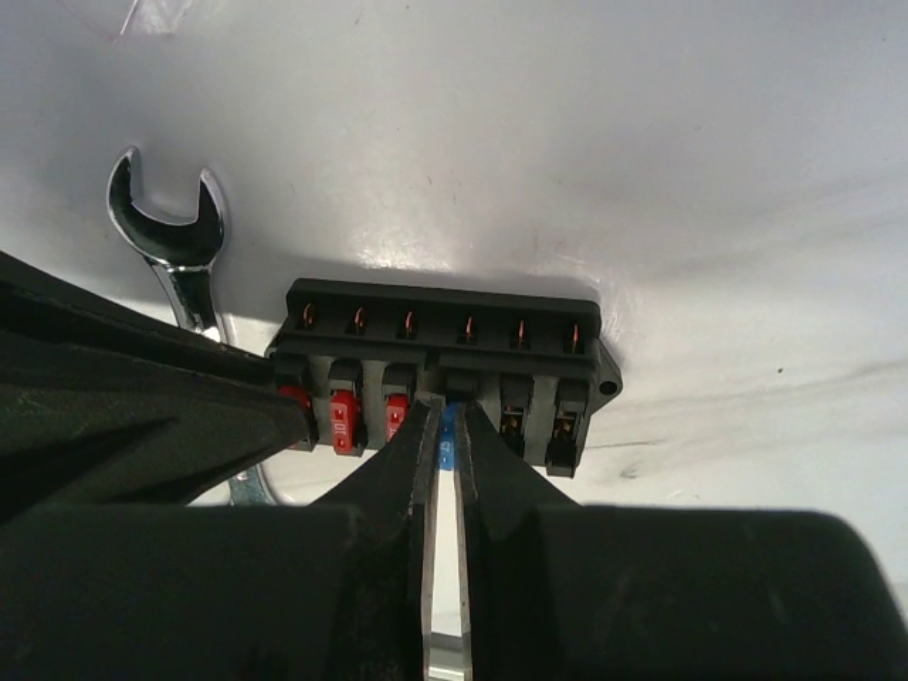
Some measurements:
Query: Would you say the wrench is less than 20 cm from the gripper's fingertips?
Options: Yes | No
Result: Yes
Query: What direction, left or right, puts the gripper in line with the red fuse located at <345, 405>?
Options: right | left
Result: left
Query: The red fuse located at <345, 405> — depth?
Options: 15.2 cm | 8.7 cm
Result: 15.2 cm
